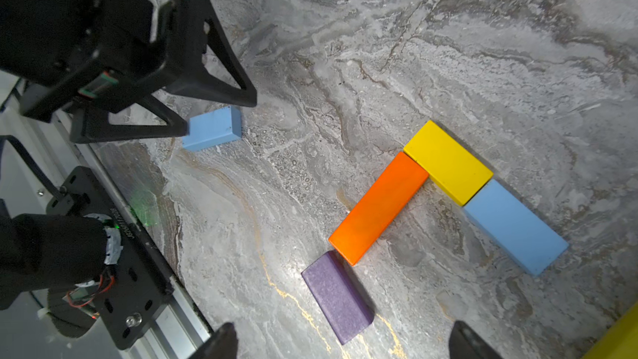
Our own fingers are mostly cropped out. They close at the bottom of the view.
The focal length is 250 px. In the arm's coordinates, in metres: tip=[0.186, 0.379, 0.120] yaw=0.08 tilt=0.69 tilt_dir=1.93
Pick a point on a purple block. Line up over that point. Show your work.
Purple block: at (350, 316)
Where the gripper would land: (376, 290)
Gap right in the picture ≈ -0.018 m
Gap up in the picture ≈ -0.017 m
Picture right, in the arm's axes = (cos(yaw), sin(yaw)) = (cos(0.08), sin(0.08)) = (0.997, 0.080)
Picture up, in the arm's axes = (-sin(yaw), cos(yaw)) = (-0.080, 0.997)
Move = gap right · picture right + gap up · picture up = -0.018 · (0.997, 0.080) + (-0.017) · (-0.080, 0.997) = (-0.017, -0.018) m
New position = tip + move = (0.186, 0.379) + (-0.017, -0.018) = (0.169, 0.361) m
Length of the move = √((-0.017)² + (-0.018)²) = 0.025 m
Lined up to begin with (within 0.02 m)? 0.025 ≥ 0.02, so no
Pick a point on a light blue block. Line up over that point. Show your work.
Light blue block: at (496, 211)
Where the gripper would land: (376, 290)
Gap right in the picture ≈ 0.087 m
Gap up in the picture ≈ 0.056 m
Picture right, in the arm's axes = (cos(yaw), sin(yaw)) = (cos(0.08), sin(0.08)) = (0.997, 0.080)
Picture up, in the arm's axes = (-sin(yaw), cos(yaw)) = (-0.080, 0.997)
Move = gap right · picture right + gap up · picture up = 0.087 · (0.997, 0.080) + 0.056 · (-0.080, 0.997) = (0.082, 0.063) m
New position = tip + move = (0.186, 0.379) + (0.082, 0.063) = (0.268, 0.442) m
Length of the move = √(0.082² + 0.063²) = 0.103 m
Lined up to begin with (within 0.02 m)? 0.103 ≥ 0.02, so no
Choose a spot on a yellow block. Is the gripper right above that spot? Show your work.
Yellow block: at (456, 171)
Where the gripper would land: (376, 290)
Gap right in the picture ≈ 0.063 m
Gap up in the picture ≈ 0.084 m
Picture right, in the arm's axes = (cos(yaw), sin(yaw)) = (cos(0.08), sin(0.08)) = (0.997, 0.080)
Picture up, in the arm's axes = (-sin(yaw), cos(yaw)) = (-0.080, 0.997)
Move = gap right · picture right + gap up · picture up = 0.063 · (0.997, 0.080) + 0.084 · (-0.080, 0.997) = (0.056, 0.089) m
New position = tip + move = (0.186, 0.379) + (0.056, 0.089) = (0.242, 0.468) m
Length of the move = √(0.056² + 0.089²) = 0.105 m
Lined up (within 0.02 m)? 0.105 ≥ 0.02, so no
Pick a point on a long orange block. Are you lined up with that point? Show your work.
Long orange block: at (404, 175)
Where the gripper would land: (376, 290)
Gap right in the picture ≈ 0.025 m
Gap up in the picture ≈ 0.083 m
Picture right, in the arm's axes = (cos(yaw), sin(yaw)) = (cos(0.08), sin(0.08)) = (0.997, 0.080)
Picture up, in the arm's axes = (-sin(yaw), cos(yaw)) = (-0.080, 0.997)
Move = gap right · picture right + gap up · picture up = 0.025 · (0.997, 0.080) + 0.083 · (-0.080, 0.997) = (0.018, 0.085) m
New position = tip + move = (0.186, 0.379) + (0.018, 0.085) = (0.204, 0.464) m
Length of the move = √(0.018² + 0.085²) = 0.087 m
Lined up (within 0.02 m)? 0.087 ≥ 0.02, so no
